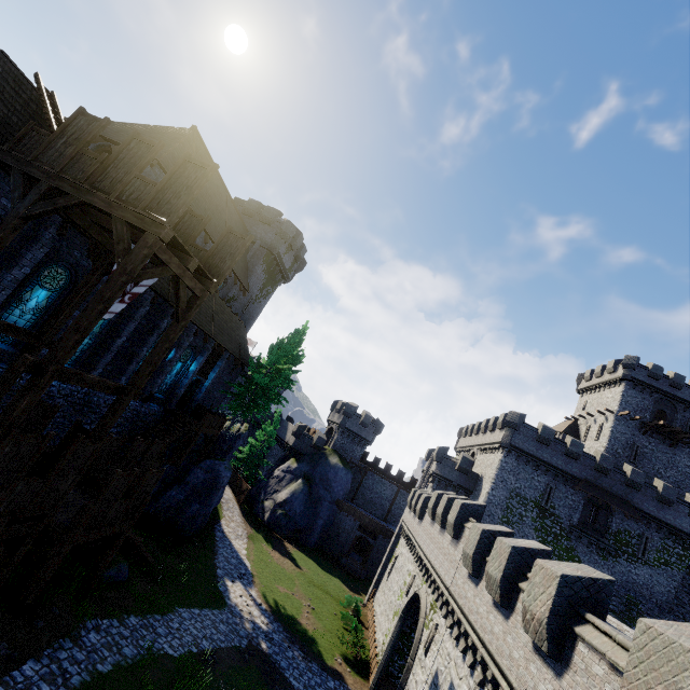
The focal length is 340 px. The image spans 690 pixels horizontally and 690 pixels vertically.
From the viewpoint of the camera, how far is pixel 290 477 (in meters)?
43.6

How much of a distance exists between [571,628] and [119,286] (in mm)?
13536

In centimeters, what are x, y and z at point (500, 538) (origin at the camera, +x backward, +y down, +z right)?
(-1245, 699, 562)

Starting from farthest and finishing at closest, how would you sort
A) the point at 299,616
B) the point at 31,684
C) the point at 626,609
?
the point at 626,609
the point at 299,616
the point at 31,684

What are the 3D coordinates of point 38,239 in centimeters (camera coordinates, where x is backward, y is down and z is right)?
(-1259, -384, -1120)

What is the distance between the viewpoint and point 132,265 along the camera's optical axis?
338 inches

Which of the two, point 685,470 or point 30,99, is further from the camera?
point 685,470

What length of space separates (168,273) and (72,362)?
10846mm

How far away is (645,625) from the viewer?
232 inches

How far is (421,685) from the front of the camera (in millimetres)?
15195

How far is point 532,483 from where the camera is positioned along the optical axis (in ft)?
116

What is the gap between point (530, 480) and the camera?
116ft

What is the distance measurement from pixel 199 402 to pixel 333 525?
79.3ft

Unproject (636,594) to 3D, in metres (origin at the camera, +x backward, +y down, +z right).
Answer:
(-31.88, 23.06, 26.94)

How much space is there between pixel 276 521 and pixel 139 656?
27716mm

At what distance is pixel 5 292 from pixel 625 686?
64.0 feet

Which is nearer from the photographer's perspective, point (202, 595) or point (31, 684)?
point (31, 684)

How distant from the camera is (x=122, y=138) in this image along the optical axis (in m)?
19.6

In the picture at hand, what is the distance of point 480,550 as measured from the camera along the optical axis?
1405 cm

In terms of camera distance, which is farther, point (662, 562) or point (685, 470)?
point (685, 470)

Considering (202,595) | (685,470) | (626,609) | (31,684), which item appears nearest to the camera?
(31,684)

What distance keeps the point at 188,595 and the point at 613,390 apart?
51.5 metres

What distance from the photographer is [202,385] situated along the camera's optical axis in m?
27.7
